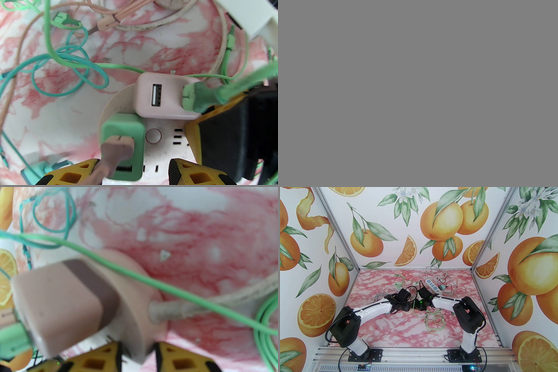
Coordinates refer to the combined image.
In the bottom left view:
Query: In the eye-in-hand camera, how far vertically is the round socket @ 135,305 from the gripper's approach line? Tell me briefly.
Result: You need 3.4 cm up.
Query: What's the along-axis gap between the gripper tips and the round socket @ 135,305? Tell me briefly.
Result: Approximately 0.5 cm.
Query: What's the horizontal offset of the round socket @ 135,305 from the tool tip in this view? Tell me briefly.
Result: For the round socket @ 135,305: 0.5 cm left.
